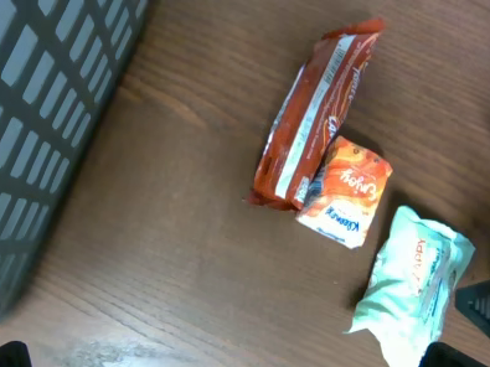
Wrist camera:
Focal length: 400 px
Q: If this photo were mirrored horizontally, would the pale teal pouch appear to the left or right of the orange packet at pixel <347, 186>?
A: left
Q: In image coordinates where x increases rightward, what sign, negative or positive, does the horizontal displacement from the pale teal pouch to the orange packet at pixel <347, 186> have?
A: negative
